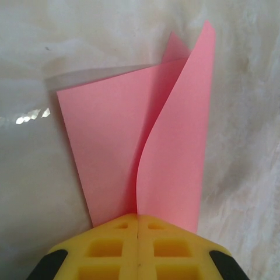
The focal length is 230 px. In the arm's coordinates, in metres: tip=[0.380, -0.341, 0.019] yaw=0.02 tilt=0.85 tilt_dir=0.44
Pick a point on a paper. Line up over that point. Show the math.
Paper: pixel (111, 146)
Spot straight below the gripper: (132, 222)
Offset right in the picture: about -0.012 m
Offset up in the picture: about 0.034 m
Picture right, in the arm's axes = (cos(yaw), sin(yaw)) = (cos(0.02), sin(0.02)) = (1.000, 0.020)
Picture up, in the arm's axes = (-sin(yaw), cos(yaw)) = (-0.020, 1.000)
Move = offset right * picture right + offset up * picture up = -0.012 * (1.000, 0.020) + 0.034 * (-0.020, 1.000) = (-0.013, 0.034) m
Goal = tip + move = (0.380, -0.341) + (-0.013, 0.034) = (0.367, -0.307) m
Length of the move = sqrt((-0.013)^2 + 0.034^2) = 0.036 m
Lined up already (within 0.02 m)? 0.036 >= 0.02, so no
